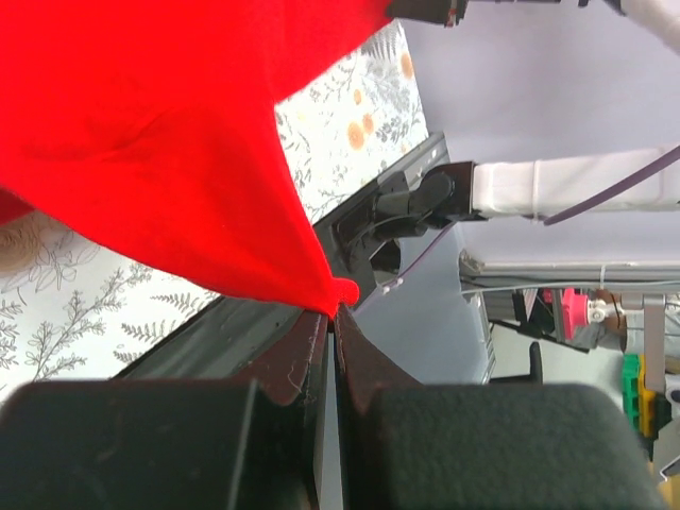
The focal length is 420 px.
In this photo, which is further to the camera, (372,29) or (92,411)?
(372,29)

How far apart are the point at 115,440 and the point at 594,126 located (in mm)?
772

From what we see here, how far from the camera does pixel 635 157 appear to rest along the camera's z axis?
1.270ft

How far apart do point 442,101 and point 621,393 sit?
2.64 meters

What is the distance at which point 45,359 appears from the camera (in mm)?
260

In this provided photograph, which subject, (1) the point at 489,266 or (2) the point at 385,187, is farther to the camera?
(1) the point at 489,266

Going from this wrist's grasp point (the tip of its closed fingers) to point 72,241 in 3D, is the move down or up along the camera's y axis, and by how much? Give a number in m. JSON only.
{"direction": "up", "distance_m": 0.029}

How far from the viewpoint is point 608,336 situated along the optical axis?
1.47 metres

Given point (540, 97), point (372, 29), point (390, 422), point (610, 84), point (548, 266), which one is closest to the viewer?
point (390, 422)

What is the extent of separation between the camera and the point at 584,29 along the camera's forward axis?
1.922ft

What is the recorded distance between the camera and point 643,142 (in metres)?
0.61

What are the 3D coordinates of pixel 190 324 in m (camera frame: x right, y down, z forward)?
(-0.117, 0.054, 0.345)

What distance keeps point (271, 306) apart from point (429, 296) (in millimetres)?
378

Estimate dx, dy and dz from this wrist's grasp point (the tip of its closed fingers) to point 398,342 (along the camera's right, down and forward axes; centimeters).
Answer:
(10.3, 10.9, 48.2)

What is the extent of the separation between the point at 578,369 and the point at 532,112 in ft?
8.14

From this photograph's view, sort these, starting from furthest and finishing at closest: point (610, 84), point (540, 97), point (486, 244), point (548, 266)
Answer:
point (486, 244) → point (548, 266) → point (540, 97) → point (610, 84)

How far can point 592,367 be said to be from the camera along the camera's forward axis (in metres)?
2.60

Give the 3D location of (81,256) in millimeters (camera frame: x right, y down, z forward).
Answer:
(-169, -2, 279)

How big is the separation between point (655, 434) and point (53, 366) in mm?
3144

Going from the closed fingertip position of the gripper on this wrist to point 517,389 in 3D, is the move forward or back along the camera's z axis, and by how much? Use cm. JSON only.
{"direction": "back", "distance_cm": 11.6}

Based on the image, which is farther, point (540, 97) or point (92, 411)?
point (540, 97)

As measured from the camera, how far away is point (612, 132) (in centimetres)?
62.9

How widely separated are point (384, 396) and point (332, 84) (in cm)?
52.7

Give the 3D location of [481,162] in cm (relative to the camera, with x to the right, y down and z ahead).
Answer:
(27.7, -17.9, 76.7)

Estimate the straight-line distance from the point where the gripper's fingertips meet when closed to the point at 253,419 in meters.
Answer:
0.12

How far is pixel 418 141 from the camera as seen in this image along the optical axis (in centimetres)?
69.8

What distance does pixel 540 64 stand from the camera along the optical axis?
63.6 cm
